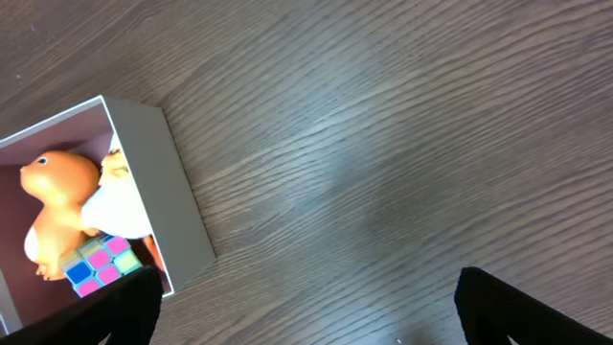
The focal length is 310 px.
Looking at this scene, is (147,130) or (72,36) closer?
(147,130)

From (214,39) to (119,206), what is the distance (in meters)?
0.206

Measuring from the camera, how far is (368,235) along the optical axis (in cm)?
33.8

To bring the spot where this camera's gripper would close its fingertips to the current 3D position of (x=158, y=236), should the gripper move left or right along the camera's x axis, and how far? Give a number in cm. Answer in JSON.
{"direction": "left", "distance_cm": 13.1}

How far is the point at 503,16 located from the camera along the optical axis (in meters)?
0.305

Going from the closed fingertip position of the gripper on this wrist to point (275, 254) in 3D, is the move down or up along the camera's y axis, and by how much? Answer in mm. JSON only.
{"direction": "down", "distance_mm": 60}

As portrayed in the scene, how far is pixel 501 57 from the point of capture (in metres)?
0.307

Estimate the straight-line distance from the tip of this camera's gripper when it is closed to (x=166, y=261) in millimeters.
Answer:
226

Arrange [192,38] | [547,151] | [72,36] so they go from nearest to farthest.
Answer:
[547,151]
[192,38]
[72,36]

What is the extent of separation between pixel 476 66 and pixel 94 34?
0.439 m

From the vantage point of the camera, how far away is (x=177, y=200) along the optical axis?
0.330 meters

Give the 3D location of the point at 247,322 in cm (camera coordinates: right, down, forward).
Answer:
(-6.6, 17.9, 36.6)

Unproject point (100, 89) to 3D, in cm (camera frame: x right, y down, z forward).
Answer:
(-25.0, -10.0, 37.8)

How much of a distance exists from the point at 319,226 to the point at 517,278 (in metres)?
0.211

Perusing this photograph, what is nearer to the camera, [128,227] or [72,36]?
[128,227]

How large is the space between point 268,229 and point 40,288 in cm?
26.2

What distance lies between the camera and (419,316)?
1.098 ft

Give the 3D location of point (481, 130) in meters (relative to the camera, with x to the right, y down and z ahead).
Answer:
(0.181, -0.041, 0.314)

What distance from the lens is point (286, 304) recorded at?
357 millimetres

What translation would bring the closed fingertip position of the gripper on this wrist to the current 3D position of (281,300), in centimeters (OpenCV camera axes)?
(-2.6, 11.4, 26.3)

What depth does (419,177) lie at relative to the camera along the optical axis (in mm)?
326

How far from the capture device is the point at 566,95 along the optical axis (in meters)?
0.300

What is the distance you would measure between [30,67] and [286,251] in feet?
1.312

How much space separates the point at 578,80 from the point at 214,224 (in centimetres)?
40.7

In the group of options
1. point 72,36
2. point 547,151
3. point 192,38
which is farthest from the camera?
point 72,36

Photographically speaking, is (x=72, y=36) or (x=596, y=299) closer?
(x=596, y=299)

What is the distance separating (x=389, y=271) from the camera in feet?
1.104
